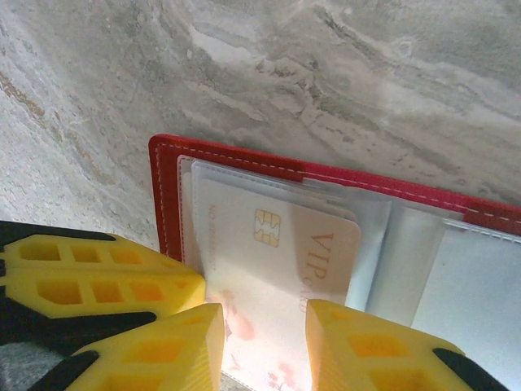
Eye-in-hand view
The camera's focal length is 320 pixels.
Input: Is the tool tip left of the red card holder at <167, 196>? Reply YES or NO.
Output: NO
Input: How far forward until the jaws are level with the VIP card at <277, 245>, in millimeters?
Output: 15 millimeters forward.
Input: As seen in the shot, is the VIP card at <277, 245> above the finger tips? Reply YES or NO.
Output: YES.
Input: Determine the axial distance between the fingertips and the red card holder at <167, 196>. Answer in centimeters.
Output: 4.2 centimeters.
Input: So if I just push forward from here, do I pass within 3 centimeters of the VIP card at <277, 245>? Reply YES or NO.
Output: YES
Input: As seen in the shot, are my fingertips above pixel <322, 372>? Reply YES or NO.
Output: YES.
